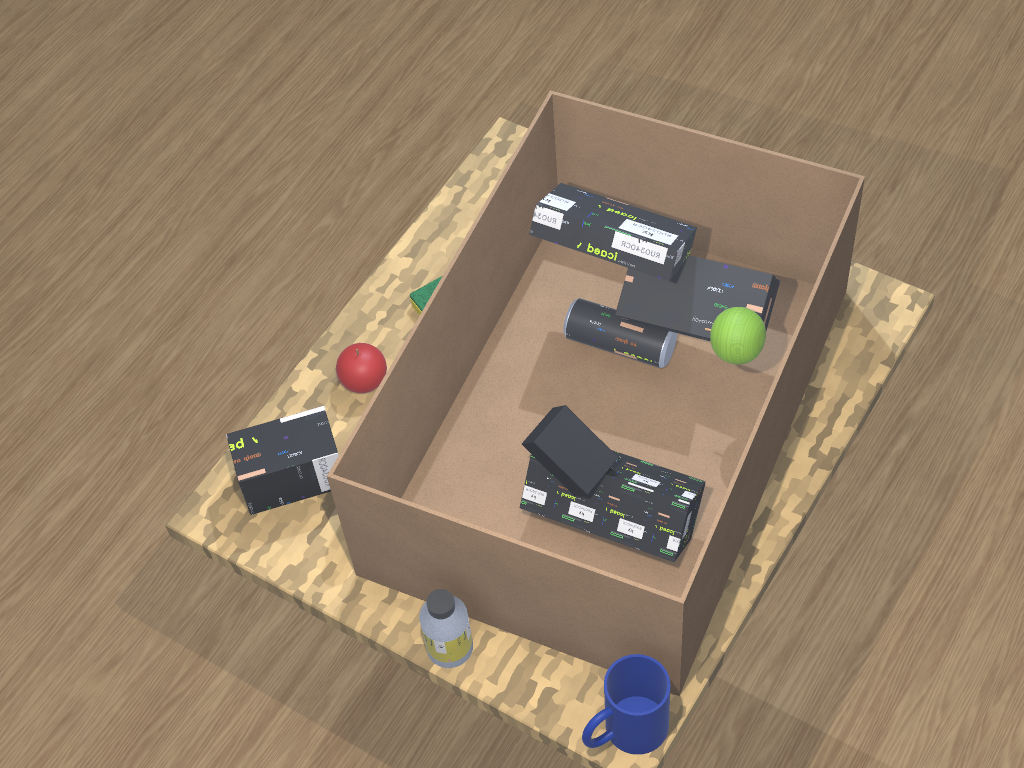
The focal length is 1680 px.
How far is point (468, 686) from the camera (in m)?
1.859
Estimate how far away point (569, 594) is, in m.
1.748
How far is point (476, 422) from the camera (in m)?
2.055
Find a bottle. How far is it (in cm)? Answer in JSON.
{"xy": [446, 629], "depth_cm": 180.6}
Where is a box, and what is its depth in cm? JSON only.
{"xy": [570, 450], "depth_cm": 186.0}
